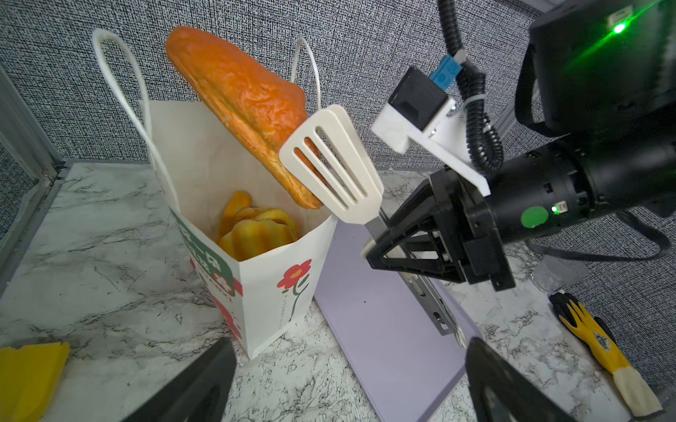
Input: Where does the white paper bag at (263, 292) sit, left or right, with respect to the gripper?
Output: left
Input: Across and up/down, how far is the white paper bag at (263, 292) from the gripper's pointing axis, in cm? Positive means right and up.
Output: (-7.5, -6.8)
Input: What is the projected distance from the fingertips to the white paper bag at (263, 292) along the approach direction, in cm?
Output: 10.3
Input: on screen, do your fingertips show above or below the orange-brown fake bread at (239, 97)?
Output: Below
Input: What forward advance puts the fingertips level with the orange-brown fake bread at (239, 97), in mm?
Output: 109
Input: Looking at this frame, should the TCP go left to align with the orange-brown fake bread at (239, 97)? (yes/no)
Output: Yes
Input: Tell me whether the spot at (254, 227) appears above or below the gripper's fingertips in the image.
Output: Above
